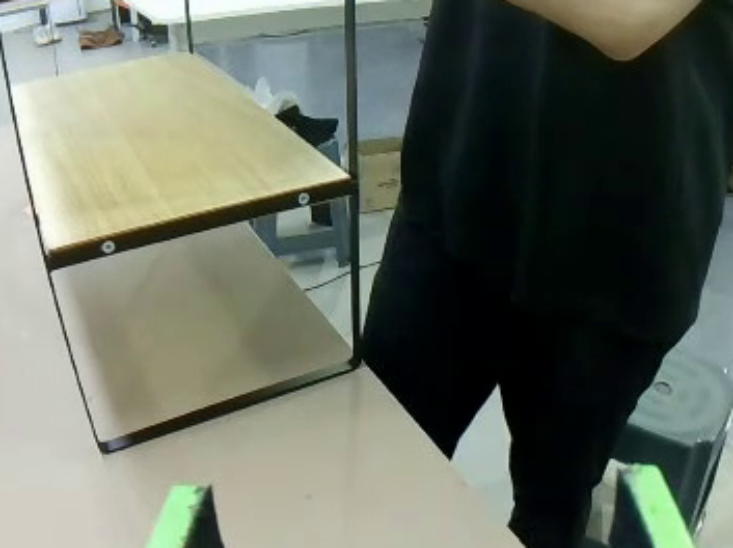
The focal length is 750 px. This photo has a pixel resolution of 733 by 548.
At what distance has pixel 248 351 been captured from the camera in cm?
59.9

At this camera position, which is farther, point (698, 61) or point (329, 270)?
point (329, 270)

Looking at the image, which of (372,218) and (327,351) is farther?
(372,218)

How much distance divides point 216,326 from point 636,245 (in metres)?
0.355

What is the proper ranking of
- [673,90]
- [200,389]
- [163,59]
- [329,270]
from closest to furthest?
[673,90], [200,389], [163,59], [329,270]

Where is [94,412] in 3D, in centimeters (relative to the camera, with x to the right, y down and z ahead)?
(-20.6, 10.4, 53.4)

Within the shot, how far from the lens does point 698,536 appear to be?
4.431 feet

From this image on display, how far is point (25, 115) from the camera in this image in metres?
0.633

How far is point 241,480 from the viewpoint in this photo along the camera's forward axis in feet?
1.566

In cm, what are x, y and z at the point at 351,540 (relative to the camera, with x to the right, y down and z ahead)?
(-0.9, 16.2, 43.5)

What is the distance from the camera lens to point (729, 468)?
151.5 cm

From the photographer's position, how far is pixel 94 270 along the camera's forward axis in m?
0.709

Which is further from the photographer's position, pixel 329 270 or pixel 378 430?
pixel 329 270

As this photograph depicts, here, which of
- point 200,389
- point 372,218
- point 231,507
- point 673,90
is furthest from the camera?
point 372,218

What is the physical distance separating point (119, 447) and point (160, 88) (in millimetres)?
346

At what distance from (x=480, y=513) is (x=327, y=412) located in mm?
142

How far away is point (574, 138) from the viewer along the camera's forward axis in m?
0.557

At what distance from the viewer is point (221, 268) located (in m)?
0.709

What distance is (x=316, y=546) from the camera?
1.415ft

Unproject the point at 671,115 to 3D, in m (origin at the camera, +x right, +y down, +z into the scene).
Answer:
(0.225, -0.118, 0.512)

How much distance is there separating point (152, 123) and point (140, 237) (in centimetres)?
18.9

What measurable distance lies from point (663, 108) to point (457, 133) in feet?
0.669

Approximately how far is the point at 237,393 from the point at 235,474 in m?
0.083
